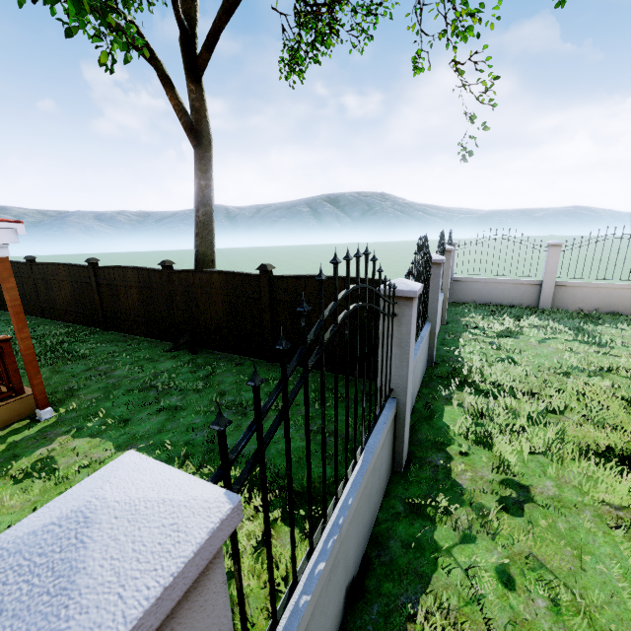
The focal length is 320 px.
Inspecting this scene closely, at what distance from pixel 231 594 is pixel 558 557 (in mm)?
2916

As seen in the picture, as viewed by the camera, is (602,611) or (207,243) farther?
(207,243)

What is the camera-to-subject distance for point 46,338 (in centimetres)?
927

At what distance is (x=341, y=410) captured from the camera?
5.32 metres

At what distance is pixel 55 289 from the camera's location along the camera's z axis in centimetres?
1064

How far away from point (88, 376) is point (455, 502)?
23.9 ft

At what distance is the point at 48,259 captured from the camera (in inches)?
1618

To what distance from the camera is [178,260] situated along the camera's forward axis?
1407 inches

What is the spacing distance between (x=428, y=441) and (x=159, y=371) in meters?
5.65

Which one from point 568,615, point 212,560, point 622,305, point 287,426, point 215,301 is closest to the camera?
point 212,560

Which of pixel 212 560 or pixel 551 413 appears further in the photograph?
pixel 551 413

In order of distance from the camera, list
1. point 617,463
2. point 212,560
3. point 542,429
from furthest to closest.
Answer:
point 542,429 > point 617,463 > point 212,560

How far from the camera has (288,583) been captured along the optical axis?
275cm

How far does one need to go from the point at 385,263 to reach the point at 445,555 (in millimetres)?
26984

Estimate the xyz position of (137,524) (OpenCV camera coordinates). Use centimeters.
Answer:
(-38, 44, 67)

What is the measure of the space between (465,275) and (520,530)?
20025mm

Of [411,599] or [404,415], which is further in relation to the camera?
[404,415]

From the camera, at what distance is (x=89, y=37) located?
3.70 m

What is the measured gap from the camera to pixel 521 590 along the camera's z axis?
105 inches

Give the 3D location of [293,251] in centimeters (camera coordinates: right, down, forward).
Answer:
(-319, -913, 4531)

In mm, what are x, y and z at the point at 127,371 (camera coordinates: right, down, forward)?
(-4170, 1237, 7004)

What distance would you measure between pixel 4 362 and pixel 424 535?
6779 mm

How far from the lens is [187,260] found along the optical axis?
116 feet
